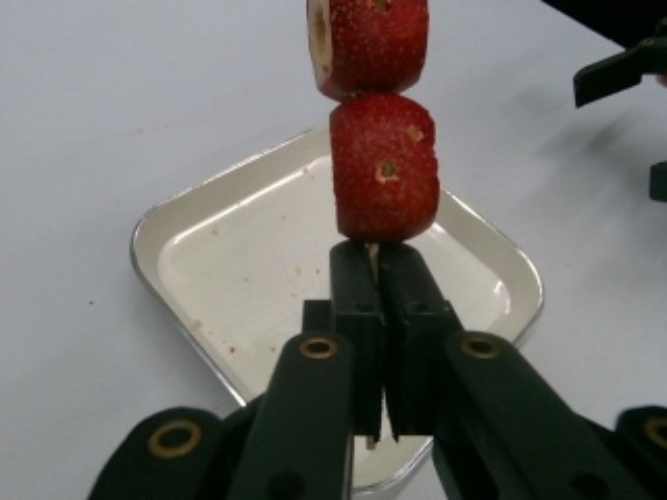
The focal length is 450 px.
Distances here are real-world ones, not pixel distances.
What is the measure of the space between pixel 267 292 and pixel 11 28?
0.252 metres

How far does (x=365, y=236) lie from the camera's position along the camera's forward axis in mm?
101

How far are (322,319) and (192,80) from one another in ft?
0.812

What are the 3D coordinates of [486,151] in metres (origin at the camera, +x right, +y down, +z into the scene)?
(0.101, -0.065, 0.299)

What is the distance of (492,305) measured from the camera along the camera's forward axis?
0.225 m

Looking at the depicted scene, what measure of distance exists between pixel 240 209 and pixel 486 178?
0.506 ft

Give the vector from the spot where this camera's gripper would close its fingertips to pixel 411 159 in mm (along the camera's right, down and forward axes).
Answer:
(8, -26, -23)

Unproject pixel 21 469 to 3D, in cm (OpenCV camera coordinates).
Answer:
(-10.6, 7.5, 15.1)

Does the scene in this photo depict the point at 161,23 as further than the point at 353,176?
Yes

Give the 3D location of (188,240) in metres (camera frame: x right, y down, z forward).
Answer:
(-0.069, -0.004, 0.213)

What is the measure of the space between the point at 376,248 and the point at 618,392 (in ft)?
0.578

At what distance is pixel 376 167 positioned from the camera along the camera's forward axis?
90 millimetres

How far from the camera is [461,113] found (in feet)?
1.047

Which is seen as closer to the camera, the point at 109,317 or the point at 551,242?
the point at 109,317

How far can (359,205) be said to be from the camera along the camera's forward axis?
3.71 inches

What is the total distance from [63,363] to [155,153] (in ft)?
0.396

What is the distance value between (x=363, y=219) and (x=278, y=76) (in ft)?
0.790

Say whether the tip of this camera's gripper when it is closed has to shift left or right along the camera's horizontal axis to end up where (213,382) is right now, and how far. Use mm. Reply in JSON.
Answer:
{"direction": "left", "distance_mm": 55}

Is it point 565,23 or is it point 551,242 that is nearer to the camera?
point 551,242

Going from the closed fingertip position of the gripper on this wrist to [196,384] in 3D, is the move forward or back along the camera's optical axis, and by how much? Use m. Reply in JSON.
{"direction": "forward", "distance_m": 0.064}

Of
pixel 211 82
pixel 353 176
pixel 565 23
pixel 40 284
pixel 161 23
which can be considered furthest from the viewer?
pixel 565 23

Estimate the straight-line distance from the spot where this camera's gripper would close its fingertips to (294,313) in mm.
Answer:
93

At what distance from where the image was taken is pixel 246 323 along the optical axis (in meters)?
0.194

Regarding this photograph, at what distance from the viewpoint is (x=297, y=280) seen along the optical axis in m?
0.211

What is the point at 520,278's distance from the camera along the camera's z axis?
0.741 feet

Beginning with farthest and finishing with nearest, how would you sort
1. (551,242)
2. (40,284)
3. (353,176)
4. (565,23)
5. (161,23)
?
1. (565,23)
2. (161,23)
3. (551,242)
4. (40,284)
5. (353,176)

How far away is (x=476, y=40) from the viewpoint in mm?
386
